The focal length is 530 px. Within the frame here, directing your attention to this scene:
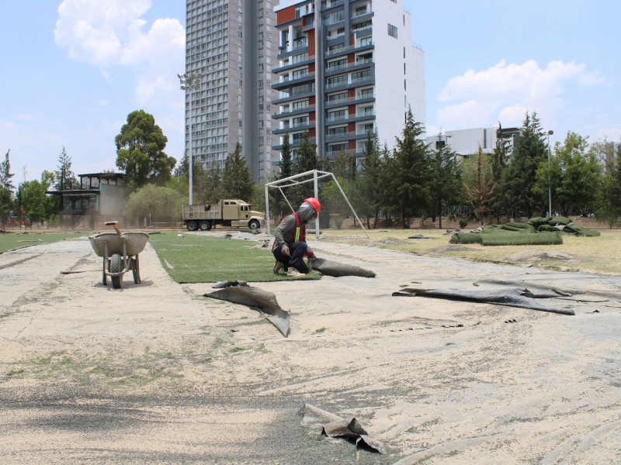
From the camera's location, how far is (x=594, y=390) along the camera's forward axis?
301 centimetres

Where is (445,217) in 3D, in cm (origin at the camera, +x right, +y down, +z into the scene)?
(1420, -159, 5575)

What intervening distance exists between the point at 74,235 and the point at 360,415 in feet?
121

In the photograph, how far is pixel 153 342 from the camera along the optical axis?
4230mm

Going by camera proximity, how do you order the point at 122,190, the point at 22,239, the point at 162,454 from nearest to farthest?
1. the point at 162,454
2. the point at 22,239
3. the point at 122,190

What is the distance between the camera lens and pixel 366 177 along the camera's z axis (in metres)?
48.5

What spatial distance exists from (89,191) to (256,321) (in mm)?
57819

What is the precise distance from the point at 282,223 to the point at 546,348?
17.7ft

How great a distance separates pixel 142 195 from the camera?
57656mm

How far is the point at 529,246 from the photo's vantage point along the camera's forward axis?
653 inches

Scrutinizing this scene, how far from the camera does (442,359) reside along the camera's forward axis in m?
3.75

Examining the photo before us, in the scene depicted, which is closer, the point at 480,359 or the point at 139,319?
the point at 480,359

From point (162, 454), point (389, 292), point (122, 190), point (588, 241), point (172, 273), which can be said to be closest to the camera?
point (162, 454)

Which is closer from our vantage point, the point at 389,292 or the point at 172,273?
the point at 389,292

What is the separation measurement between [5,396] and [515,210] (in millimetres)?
47573

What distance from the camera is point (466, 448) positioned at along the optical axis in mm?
2336

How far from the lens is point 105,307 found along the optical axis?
19.5 ft

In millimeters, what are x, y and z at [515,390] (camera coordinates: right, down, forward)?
(1173, 911, 3051)

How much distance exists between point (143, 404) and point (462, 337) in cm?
265

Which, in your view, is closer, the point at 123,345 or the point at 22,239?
the point at 123,345

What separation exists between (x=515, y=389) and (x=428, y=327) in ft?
5.76

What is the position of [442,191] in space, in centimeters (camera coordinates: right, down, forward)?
(1177, -369, 4731)

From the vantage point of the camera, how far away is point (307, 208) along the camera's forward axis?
892cm
